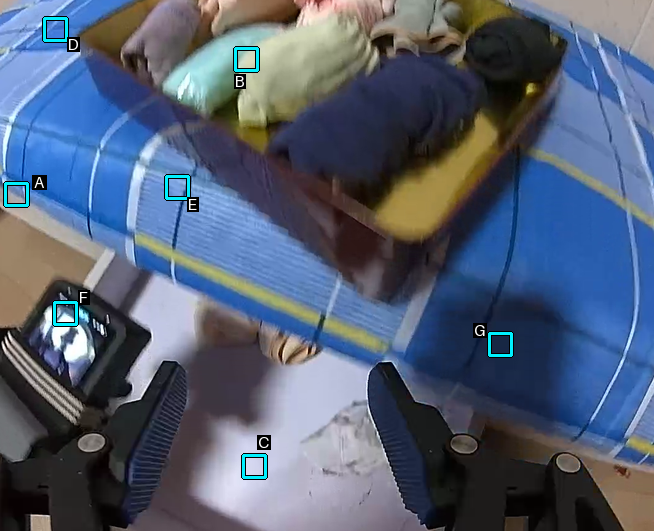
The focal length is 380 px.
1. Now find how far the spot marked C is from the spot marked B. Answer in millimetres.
about 379 millimetres
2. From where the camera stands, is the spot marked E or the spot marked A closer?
the spot marked E
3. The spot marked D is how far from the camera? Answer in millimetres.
about 308 millimetres
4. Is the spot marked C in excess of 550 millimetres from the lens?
no
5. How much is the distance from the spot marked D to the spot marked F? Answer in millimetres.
about 379 millimetres
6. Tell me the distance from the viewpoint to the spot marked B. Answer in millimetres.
about 180 millimetres
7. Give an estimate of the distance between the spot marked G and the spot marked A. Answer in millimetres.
about 388 millimetres
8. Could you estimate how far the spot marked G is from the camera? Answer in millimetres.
about 181 millimetres
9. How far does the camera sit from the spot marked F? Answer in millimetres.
about 206 millimetres
